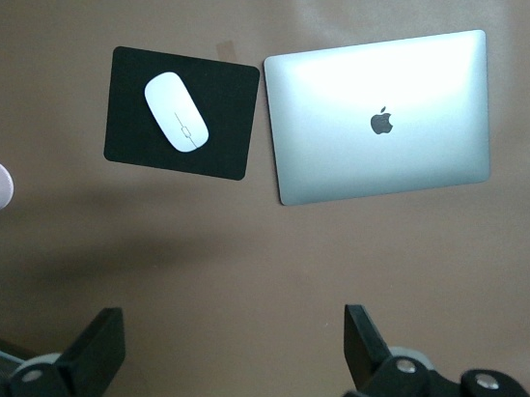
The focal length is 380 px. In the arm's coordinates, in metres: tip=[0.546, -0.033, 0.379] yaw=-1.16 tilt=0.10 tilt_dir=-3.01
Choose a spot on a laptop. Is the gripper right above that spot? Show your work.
Laptop: pixel (382, 118)
Spot straight below the gripper: (259, 168)
Gap right in the picture ≈ 0.174 m
Gap up in the picture ≈ 0.068 m
Picture right, in the arm's axes = (cos(yaw), sin(yaw)) = (cos(-1.16), sin(-1.16)) = (0.399, -0.917)
Picture up, in the arm's axes = (-sin(yaw), cos(yaw)) = (0.917, 0.399)
Move = gap right × picture right + gap up × picture up = 0.174 × (0.399, -0.917) + 0.068 × (0.917, 0.399) = (0.132, -0.132) m
New position = tip + move = (0.546, -0.033) + (0.132, -0.132) = (0.678, -0.165) m
Distance to move = √(0.132² + (-0.132)²) = 0.187 m
Lined up (within 0.02 m)? 0.187 ≥ 0.02, so no
